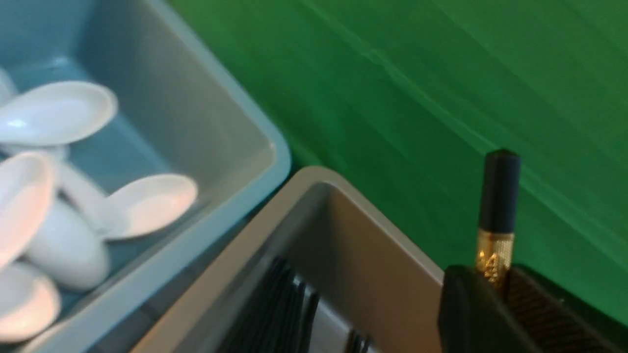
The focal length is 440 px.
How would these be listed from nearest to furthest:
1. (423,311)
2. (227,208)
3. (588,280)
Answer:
(227,208), (588,280), (423,311)

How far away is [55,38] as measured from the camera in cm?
33.9

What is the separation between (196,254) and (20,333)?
0.092m

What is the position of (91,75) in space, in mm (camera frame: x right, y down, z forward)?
(-180, -85, 348)

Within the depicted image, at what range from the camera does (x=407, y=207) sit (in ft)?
1.061

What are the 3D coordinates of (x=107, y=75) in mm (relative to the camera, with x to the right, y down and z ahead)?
(-164, -84, 342)

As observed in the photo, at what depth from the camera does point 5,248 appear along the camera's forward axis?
229mm

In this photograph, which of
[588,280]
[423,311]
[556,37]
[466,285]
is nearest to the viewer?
[466,285]

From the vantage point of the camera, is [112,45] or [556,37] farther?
[112,45]

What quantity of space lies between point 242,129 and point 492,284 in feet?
0.765

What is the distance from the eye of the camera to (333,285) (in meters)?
0.364

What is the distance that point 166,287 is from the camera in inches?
8.76

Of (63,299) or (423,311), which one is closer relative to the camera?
(63,299)

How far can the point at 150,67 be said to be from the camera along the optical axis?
320 mm

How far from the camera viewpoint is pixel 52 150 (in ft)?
0.947

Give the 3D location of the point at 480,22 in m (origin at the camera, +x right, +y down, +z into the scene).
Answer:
(0.082, -0.084, 0.232)

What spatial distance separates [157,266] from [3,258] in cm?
8.4

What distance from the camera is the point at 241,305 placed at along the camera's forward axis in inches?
12.64

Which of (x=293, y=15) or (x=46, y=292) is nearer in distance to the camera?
(x=46, y=292)

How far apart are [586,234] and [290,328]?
0.208m

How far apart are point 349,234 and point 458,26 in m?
0.162

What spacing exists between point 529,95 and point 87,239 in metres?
0.263

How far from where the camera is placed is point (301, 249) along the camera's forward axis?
361 mm
